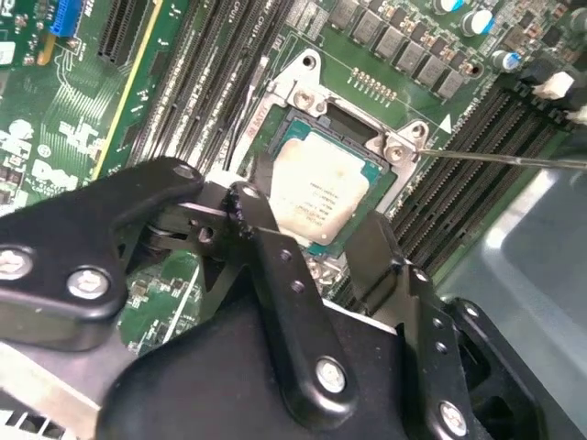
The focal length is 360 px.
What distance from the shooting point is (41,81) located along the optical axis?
0.146 meters

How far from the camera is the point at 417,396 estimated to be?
0.222 feet

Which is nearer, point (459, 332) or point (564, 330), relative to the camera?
point (459, 332)

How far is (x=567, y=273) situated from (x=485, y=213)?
4.6 centimetres

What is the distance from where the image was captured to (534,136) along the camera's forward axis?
162mm

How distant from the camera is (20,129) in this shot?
154mm

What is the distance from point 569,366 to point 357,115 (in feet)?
0.399

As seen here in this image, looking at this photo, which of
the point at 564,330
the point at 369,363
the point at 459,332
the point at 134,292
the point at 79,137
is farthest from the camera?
the point at 134,292

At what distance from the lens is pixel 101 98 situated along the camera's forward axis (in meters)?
0.150

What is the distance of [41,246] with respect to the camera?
0.198 feet

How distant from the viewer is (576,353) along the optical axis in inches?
5.00

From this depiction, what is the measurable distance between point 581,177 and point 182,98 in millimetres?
175

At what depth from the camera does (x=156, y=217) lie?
98 mm

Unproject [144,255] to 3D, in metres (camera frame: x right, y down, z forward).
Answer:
(-0.040, 0.010, 0.097)

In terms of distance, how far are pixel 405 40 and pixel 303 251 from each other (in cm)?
10.3

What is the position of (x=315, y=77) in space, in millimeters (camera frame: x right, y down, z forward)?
(9, -58, 149)

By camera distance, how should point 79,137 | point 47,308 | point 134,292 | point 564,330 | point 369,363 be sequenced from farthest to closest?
1. point 134,292
2. point 79,137
3. point 564,330
4. point 369,363
5. point 47,308

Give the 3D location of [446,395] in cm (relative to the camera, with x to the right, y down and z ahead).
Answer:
(3.0, 3.5, 7.0)

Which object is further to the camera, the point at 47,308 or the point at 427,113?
the point at 427,113

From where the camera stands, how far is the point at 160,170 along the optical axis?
0.100 meters

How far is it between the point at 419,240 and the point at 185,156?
12.1 centimetres

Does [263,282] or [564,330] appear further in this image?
[564,330]

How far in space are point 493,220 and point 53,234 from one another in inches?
7.40
